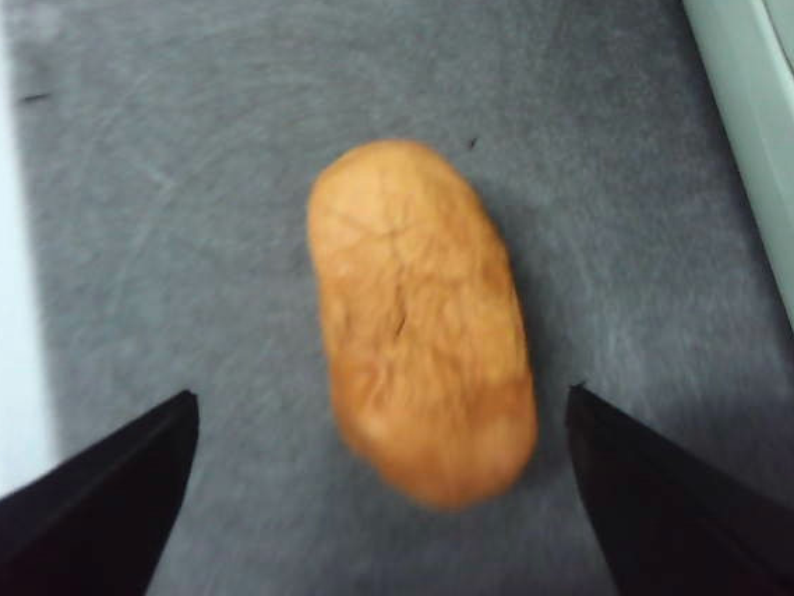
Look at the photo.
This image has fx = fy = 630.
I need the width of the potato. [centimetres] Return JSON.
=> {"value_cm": 4.8}
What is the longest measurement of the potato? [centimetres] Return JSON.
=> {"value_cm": 9.0}
